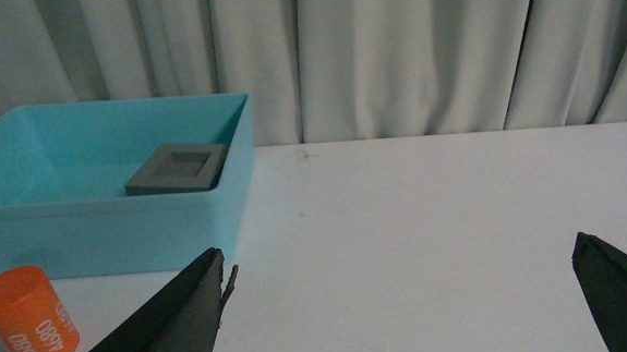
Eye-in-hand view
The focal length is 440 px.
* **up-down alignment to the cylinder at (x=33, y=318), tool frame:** down by 213 millimeters
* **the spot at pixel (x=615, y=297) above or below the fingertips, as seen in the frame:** below
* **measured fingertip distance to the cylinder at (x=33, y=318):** 366 millimeters
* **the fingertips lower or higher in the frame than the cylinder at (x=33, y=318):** higher
